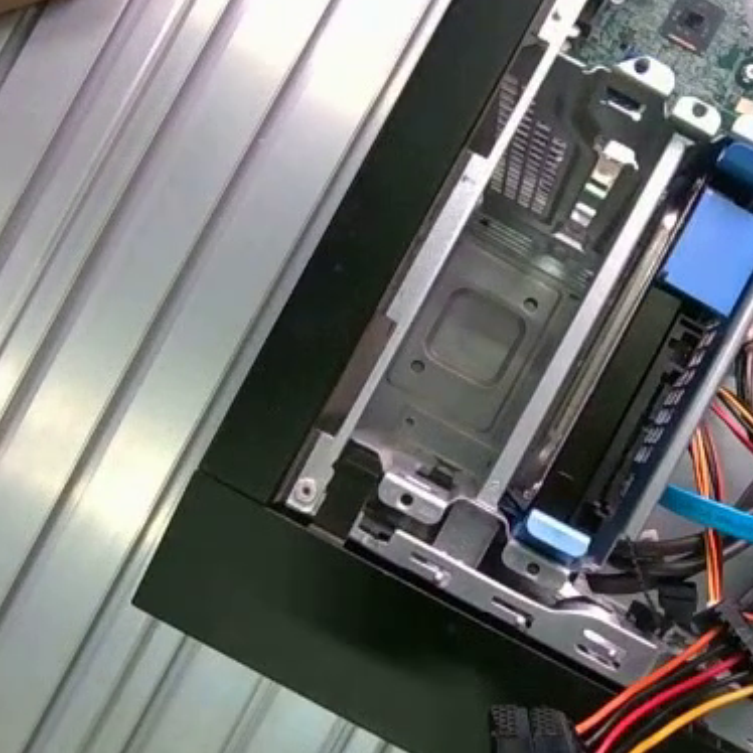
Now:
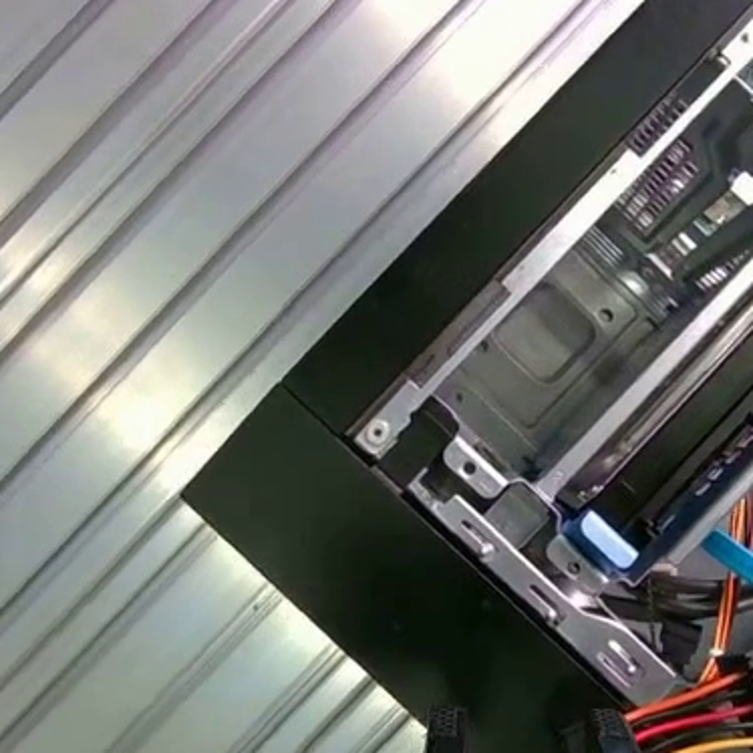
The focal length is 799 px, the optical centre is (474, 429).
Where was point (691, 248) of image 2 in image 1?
[592, 216]
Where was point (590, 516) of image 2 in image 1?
[535, 514]
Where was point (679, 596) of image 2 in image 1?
[666, 559]
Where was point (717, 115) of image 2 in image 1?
[559, 93]
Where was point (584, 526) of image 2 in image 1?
[531, 526]
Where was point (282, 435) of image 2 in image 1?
[214, 519]
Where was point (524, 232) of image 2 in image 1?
[392, 261]
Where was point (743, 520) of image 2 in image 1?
[707, 467]
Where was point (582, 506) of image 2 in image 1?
[528, 505]
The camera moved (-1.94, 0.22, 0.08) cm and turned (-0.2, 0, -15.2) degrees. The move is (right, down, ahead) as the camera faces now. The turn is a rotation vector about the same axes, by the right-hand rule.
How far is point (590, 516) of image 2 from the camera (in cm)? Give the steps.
In image 1: (535, 514)
Lens distortion: small
Corrected for the turn = (535, 514) rotated by (0.2, 0, 15.2) degrees = (511, 524)
Parallax in x = 511 − 590 = -79 px
Pixels from centre = 511 − 474 = 37 px
Depth = (focal length × move right − pixels from centre × move ahead) ÷ parallax = (799 × (-1.94) − 37 × 0.08) ÷ (-79) = (-1550.06 − 2.96) ÷ (-79) = -1553.02 ÷ (-79) = 19.7 cm
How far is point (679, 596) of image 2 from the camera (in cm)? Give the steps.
In image 1: (666, 559)
Lens distortion: small
Corrected for the turn = (666, 559) rotated by (0.2, 0, 15.2) degrees = (625, 602)
Parallax in x = 625 − 679 = -54 px
Pixels from centre = 625 − 474 = 151 px
Depth = (focal length × move right − pixels from centre × move ahead) ÷ parallax = (799 × (-1.94) − 151 × 0.08) ÷ (-54) = (-1550.06 − 12.08) ÷ (-54) = -1562.14 ÷ (-54) = 28.9 cm
